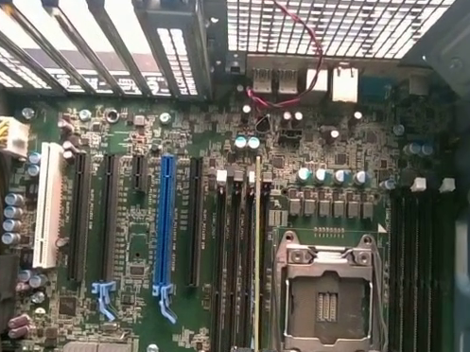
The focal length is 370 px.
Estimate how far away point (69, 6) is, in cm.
16.6
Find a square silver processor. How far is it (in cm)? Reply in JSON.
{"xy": [326, 287], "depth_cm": 26.1}
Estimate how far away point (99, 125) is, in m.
0.270
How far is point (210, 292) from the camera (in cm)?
26.3
